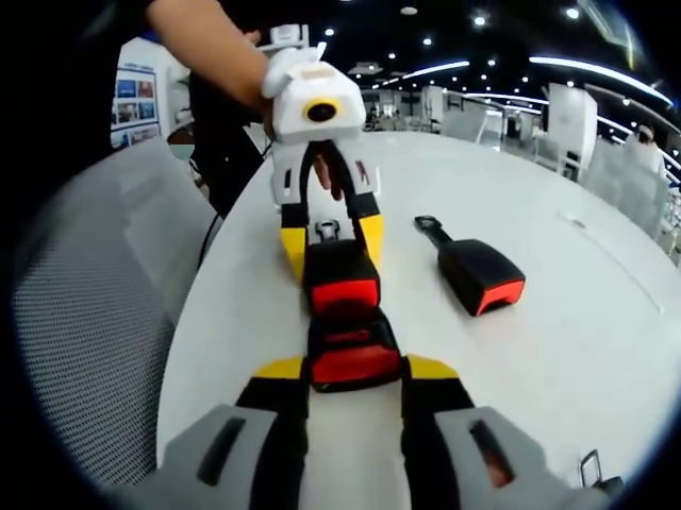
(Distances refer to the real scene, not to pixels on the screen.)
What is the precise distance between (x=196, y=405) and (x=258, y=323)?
8.1 centimetres

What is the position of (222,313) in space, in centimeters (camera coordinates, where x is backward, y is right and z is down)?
(-16.5, -10.6, 4.6)

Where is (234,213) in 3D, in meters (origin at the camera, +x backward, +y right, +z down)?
(-0.350, -0.198, -0.082)

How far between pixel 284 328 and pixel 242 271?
94 mm

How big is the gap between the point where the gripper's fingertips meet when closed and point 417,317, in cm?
5.7

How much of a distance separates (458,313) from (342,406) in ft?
0.34

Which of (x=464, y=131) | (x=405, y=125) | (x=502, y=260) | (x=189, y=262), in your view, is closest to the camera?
(x=502, y=260)

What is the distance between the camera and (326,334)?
4.44 inches

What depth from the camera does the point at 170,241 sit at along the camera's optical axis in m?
0.21

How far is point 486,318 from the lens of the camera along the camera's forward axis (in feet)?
0.46

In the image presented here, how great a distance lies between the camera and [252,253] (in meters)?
0.24

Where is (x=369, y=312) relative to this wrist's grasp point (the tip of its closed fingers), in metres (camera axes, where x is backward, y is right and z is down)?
(-0.003, 0.009, -0.030)

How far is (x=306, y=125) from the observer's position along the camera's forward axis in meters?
0.15

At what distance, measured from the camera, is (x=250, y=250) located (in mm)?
243

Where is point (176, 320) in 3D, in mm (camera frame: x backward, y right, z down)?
(-179, -181, 64)

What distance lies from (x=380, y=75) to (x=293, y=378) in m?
7.05

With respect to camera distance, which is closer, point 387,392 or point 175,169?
point 387,392

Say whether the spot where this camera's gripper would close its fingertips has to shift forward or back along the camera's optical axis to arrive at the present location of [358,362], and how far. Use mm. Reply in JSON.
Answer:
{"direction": "back", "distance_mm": 24}

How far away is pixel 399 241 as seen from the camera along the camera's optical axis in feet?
0.76

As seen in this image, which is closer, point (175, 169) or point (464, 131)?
point (175, 169)

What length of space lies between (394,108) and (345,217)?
6583mm

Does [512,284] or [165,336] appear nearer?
[512,284]

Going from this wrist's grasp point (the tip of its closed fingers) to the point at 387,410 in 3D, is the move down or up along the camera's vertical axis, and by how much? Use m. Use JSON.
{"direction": "down", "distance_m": 0.020}

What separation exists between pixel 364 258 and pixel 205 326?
0.469 ft

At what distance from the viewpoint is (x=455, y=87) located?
13.892 feet

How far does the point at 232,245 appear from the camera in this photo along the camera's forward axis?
25.6cm

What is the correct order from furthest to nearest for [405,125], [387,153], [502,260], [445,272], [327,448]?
[405,125] → [387,153] → [445,272] → [502,260] → [327,448]
